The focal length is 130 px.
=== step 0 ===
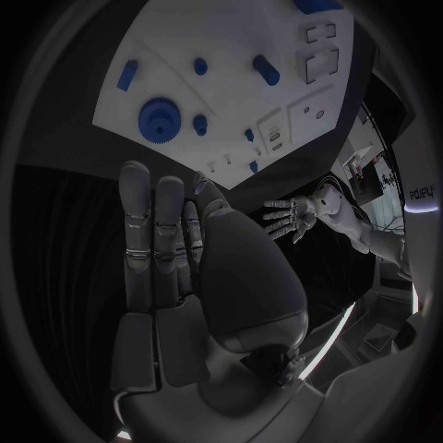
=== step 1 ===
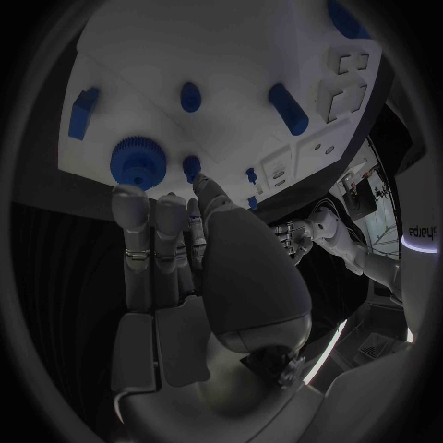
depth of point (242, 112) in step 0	0.177m.
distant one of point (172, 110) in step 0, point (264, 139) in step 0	Point (264, 139) in step 0.
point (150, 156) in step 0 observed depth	0.201m.
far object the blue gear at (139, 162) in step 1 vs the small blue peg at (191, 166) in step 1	The small blue peg.
